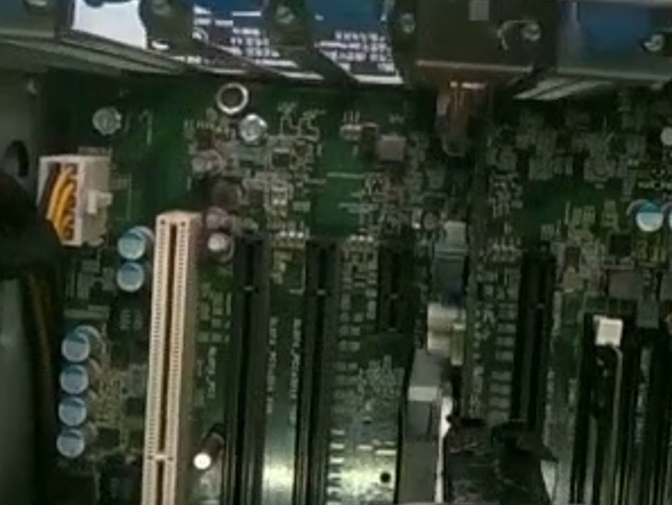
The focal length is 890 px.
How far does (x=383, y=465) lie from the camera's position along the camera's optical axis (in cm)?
26.7

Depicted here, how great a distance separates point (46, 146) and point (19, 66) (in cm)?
3.1

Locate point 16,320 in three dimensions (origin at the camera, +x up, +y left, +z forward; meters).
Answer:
(-0.018, 0.088, 0.261)

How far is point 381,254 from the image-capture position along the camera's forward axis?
0.845 ft

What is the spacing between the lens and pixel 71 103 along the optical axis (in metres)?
0.262

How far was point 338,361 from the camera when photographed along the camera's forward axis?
264 mm

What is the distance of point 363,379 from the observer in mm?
264

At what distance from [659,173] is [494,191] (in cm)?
4.8

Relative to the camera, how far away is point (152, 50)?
7.44 inches

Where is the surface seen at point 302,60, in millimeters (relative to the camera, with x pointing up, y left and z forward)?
(38, 7, 174)

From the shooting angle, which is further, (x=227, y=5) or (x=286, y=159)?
(x=286, y=159)

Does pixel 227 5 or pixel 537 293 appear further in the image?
pixel 537 293

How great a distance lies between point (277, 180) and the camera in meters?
0.260

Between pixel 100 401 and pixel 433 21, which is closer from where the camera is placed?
pixel 433 21

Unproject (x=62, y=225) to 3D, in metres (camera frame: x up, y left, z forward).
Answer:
(0.007, 0.069, 0.237)

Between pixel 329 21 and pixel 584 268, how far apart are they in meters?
0.139

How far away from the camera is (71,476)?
271 millimetres

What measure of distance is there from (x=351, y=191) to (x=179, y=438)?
8.4 cm

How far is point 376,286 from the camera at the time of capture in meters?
0.260

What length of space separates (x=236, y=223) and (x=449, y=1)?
0.433 feet
